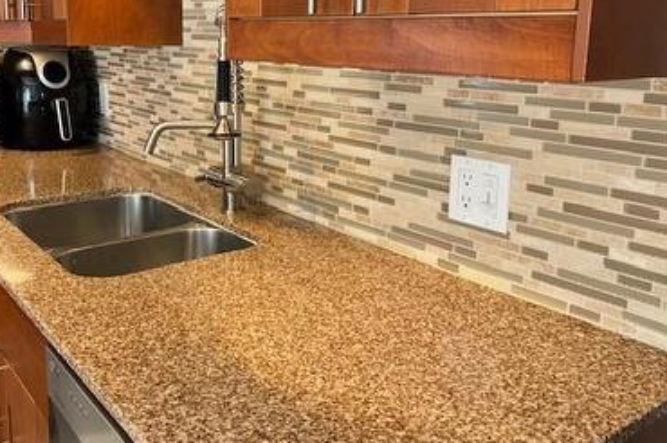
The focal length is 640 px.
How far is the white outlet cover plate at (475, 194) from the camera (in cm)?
101.0
